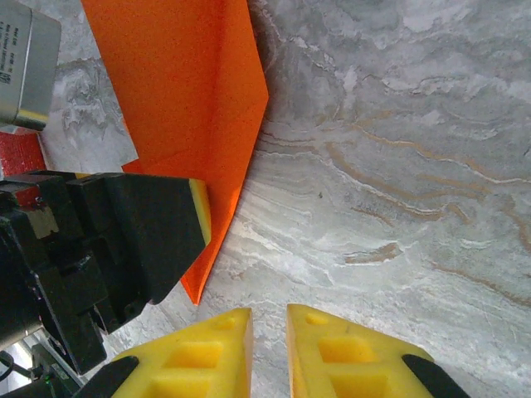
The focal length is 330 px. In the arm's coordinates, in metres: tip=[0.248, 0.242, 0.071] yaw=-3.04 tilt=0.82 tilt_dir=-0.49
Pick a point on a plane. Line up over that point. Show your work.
Plane: pixel (182, 91)
Spot straight below the gripper: (358, 280)
Gap right in the image ≈ -0.081 m
Gap up in the image ≈ 0.090 m
Image right, in the arm's axes = (cos(yaw), sin(yaw)) = (cos(-3.04), sin(-3.04)) = (-0.995, -0.101)
Image up, in the arm's axes = (-sin(yaw), cos(yaw)) = (0.101, -0.995)
Move = gap right × image right + gap up × image up = -0.081 × (-0.995, -0.101) + 0.090 × (0.101, -0.995) = (0.090, -0.081) m
New position = tip + move = (0.248, 0.242) + (0.090, -0.081) = (0.338, 0.161) m
Distance to move = √(0.090² + (-0.081)²) = 0.121 m
Lined up already (within 0.02 m)? 0.121 ≥ 0.02, so no
